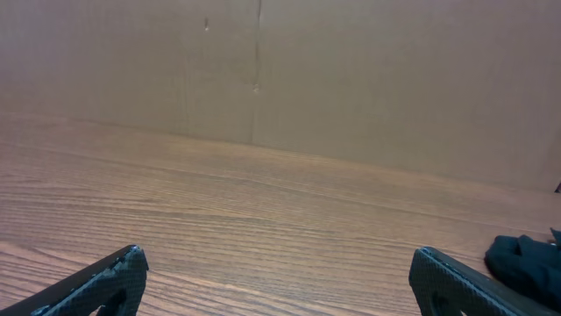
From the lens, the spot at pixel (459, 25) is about 487 mm away.
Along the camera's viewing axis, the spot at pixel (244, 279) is 312 mm out.
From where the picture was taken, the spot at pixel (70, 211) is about 376 mm away.
